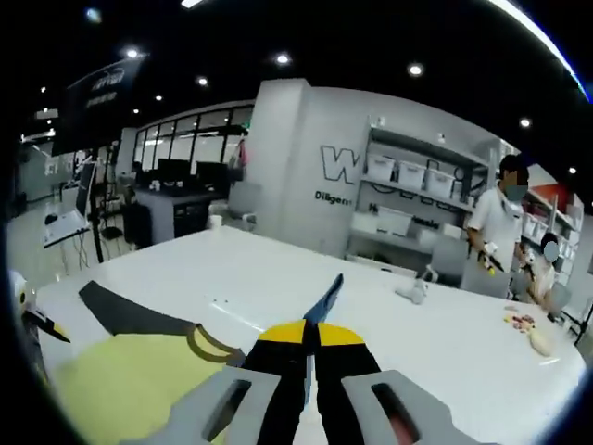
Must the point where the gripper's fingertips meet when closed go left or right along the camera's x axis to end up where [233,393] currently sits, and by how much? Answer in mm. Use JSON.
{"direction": "left", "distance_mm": 36}

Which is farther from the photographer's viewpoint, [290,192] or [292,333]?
[290,192]

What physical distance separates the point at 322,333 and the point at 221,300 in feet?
1.634

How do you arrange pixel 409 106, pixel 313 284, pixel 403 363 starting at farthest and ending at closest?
1. pixel 409 106
2. pixel 313 284
3. pixel 403 363

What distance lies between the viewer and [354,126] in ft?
7.700

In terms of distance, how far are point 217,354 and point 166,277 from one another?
35.4cm

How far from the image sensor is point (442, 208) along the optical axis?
2209 millimetres

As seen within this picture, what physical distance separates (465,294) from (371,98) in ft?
8.602

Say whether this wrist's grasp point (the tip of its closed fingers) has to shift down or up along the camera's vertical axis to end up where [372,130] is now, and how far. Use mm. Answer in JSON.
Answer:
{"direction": "up", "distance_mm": 1131}

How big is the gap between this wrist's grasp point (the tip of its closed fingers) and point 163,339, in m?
0.407

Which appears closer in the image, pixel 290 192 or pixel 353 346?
pixel 353 346

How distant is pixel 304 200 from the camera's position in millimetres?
2737

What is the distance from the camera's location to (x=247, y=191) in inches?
95.84

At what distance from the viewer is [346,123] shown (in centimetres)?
236.8

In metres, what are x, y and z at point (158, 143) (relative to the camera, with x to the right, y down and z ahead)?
(-4.204, -2.505, 3.925)

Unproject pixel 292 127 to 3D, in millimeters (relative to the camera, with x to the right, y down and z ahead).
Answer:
(-206, -1381, 2332)

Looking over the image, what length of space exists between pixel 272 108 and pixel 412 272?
261.8 cm

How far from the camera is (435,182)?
166.9 centimetres

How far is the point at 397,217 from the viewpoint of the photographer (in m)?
2.066

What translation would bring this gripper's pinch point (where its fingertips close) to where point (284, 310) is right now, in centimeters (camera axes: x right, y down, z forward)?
(-7.6, 16.6, 39.7)

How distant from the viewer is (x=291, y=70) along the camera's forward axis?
2.268 metres

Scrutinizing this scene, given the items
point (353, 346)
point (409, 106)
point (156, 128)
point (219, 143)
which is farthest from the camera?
point (156, 128)

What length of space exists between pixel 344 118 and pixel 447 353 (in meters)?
2.762

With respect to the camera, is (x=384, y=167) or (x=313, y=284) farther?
(x=384, y=167)

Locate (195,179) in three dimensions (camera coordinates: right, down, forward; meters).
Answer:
(-1.772, -0.833, 2.670)

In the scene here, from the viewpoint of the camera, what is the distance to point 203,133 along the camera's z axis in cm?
351.3

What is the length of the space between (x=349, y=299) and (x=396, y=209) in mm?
2114
